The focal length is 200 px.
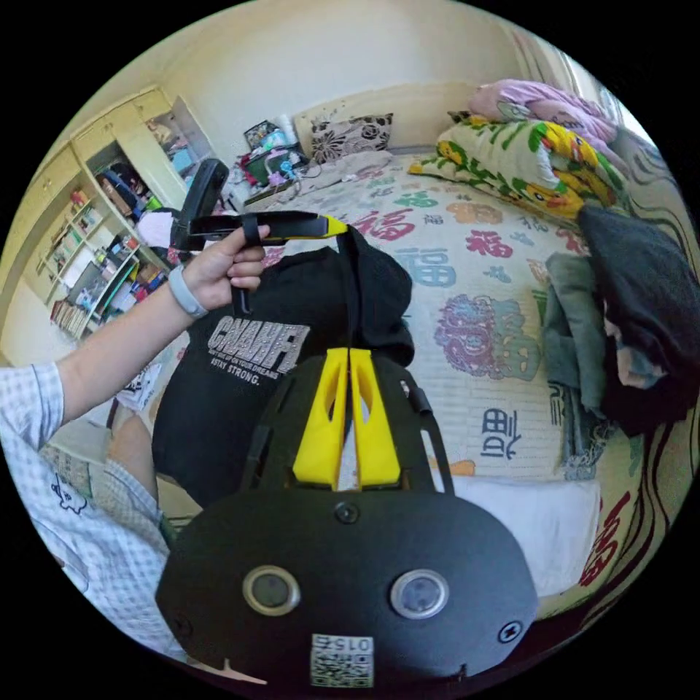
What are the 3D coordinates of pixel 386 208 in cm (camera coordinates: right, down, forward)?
(11.3, -47.0, 55.3)

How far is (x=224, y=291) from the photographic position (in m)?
0.221

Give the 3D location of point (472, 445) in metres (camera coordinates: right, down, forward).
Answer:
(0.151, 0.112, 0.214)

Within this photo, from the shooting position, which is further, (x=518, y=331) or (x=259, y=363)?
(x=259, y=363)

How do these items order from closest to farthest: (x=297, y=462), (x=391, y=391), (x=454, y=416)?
(x=297, y=462) < (x=391, y=391) < (x=454, y=416)

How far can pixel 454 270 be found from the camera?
13.87 inches

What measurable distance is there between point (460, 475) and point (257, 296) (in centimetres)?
54.5

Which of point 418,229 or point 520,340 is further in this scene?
point 418,229

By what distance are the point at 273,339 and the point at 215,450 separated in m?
0.246

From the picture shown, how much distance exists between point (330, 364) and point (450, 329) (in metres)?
0.257

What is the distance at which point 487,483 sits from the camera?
0.158 metres

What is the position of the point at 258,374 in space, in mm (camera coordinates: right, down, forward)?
(-174, 35, 360)

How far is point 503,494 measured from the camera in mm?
144

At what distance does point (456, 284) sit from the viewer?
0.335 metres

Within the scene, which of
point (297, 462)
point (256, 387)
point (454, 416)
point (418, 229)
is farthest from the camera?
point (418, 229)

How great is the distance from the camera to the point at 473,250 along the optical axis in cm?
37.1

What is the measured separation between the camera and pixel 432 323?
1.016 feet

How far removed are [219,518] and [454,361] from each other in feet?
0.976

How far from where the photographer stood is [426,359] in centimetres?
28.4

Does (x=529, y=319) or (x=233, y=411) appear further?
(x=233, y=411)

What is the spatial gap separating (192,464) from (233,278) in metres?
0.373

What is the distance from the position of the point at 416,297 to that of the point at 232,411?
0.394 meters

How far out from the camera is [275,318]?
1.372 feet
